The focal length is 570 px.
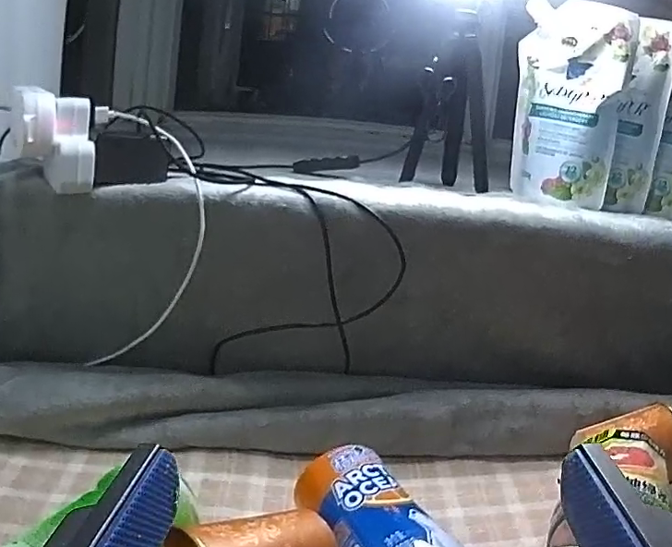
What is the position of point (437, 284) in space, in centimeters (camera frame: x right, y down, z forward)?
(8.1, 0.8, 45.1)

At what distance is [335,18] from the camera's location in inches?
44.59

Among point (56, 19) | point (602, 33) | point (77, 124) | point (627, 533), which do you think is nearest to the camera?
point (627, 533)

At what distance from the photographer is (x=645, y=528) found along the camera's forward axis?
0.073 metres

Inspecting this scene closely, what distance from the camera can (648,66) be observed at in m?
0.525

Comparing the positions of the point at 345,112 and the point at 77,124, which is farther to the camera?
the point at 345,112

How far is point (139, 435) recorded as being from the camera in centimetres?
41.5

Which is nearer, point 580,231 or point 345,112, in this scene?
point 580,231

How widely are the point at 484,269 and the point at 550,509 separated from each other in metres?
0.199

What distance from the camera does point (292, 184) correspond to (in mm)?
443

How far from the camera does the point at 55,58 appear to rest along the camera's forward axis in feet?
2.121

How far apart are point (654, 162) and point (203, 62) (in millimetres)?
931

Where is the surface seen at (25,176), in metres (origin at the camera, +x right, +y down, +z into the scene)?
(-0.257, -0.081, 0.415)

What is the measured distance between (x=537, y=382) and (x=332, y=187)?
0.822 ft

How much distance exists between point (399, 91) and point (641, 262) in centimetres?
84.7

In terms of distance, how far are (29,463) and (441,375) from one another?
1.151ft

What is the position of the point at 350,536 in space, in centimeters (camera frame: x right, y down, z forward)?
(0.7, 14.6, 29.4)

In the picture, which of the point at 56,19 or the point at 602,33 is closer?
the point at 602,33

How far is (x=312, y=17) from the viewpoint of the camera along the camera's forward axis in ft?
3.702

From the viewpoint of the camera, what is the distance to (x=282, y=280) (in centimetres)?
44.2

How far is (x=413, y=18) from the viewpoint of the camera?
1.142 m

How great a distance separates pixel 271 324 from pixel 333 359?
59 millimetres

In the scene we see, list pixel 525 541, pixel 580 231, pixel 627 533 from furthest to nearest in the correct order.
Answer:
pixel 580 231 > pixel 525 541 > pixel 627 533
